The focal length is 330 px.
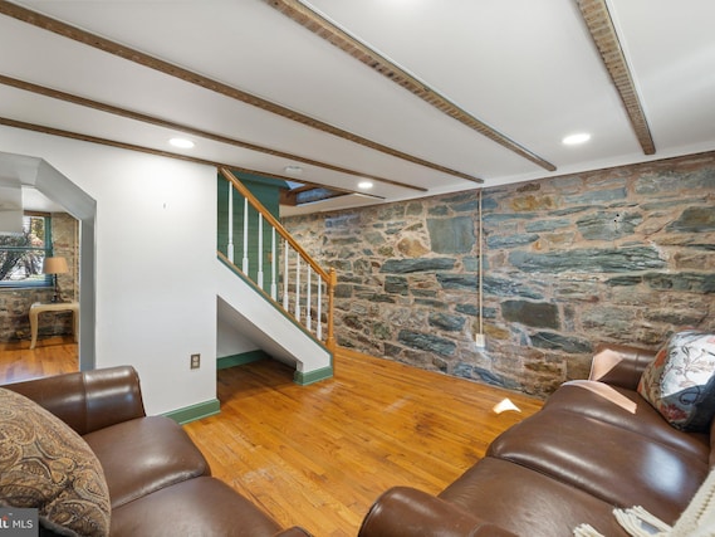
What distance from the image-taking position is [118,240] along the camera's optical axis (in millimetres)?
2152

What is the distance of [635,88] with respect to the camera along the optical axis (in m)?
1.48

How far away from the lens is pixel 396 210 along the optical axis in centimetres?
394

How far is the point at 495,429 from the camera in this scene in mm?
2369

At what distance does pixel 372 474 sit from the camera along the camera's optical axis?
1868 mm

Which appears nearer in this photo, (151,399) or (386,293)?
(151,399)

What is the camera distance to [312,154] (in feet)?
7.78

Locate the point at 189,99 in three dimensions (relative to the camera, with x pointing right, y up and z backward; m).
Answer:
(-0.79, 0.79, -1.54)

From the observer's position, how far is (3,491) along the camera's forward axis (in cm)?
55

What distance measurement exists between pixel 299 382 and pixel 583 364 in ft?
8.03

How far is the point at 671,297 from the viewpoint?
7.62 ft

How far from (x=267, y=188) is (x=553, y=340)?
10.6ft

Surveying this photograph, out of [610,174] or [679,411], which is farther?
[610,174]

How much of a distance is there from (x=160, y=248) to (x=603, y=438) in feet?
8.90

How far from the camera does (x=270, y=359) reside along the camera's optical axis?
404 centimetres

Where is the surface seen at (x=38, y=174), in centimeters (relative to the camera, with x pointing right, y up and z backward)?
(-202, 59, -207)

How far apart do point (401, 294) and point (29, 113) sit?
10.8 ft

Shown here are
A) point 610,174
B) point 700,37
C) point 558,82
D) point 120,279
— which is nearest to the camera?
point 700,37

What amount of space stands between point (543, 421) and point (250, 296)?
2.24 metres

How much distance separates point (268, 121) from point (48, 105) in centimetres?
101

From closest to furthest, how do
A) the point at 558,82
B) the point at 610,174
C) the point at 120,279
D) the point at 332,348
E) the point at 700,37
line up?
the point at 700,37
the point at 558,82
the point at 120,279
the point at 610,174
the point at 332,348

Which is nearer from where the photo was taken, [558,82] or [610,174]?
[558,82]

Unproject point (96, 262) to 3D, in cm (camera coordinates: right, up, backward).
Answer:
(-165, 4, -208)
